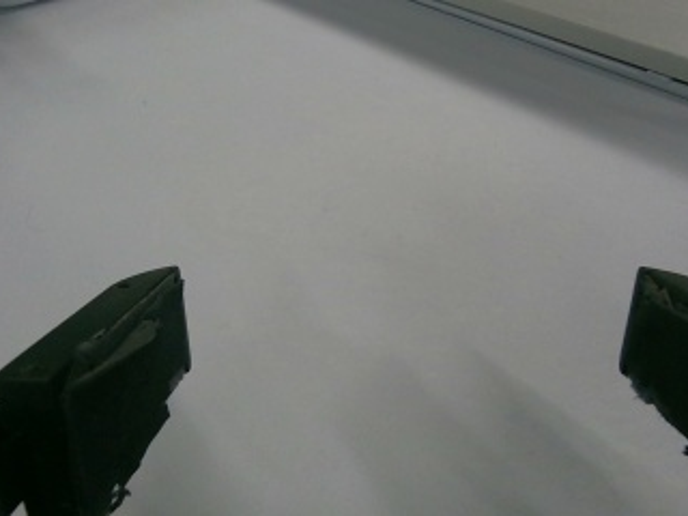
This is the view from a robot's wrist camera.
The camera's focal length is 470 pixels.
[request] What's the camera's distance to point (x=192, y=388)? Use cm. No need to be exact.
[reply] Somewhere near 14 centimeters.
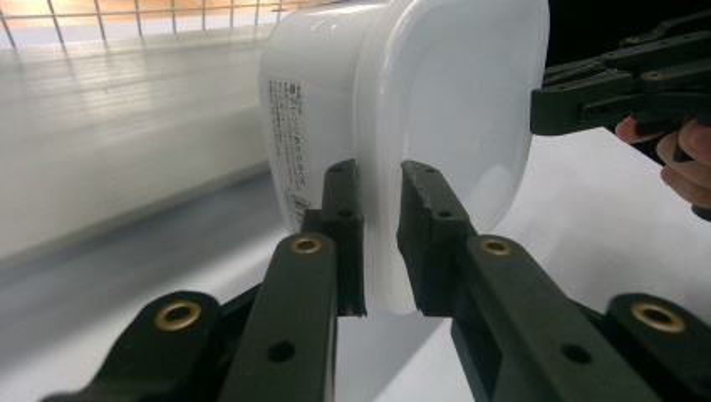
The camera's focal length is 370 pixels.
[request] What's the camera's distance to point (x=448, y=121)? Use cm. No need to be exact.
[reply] Somewhere near 15 centimeters.
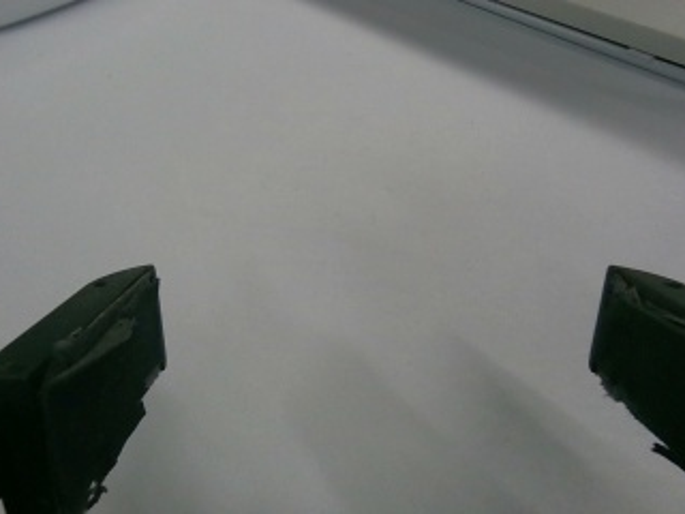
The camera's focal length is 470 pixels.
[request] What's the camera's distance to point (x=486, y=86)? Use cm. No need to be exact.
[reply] Somewhere near 19 centimeters.
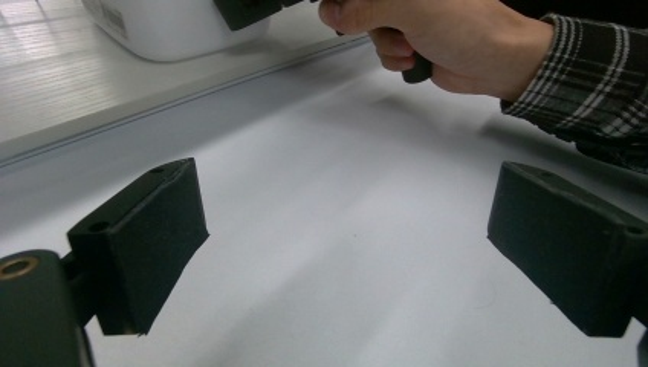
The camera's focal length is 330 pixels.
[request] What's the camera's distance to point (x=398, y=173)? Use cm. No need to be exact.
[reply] Somewhere near 22 centimeters.
